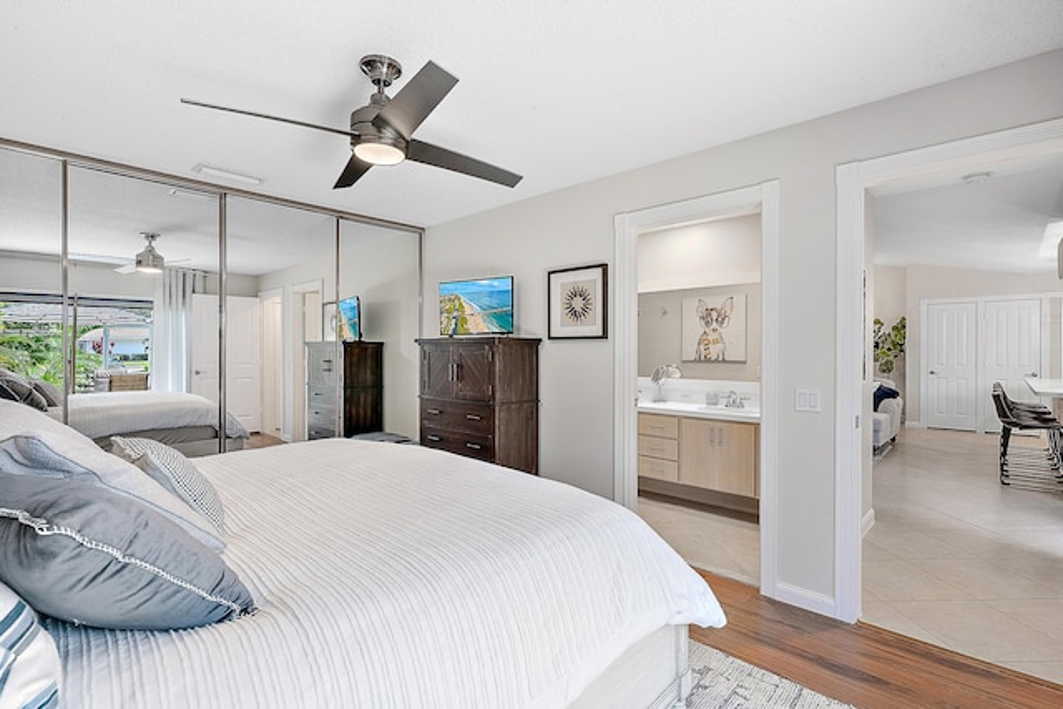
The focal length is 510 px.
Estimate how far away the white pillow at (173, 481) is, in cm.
149.2
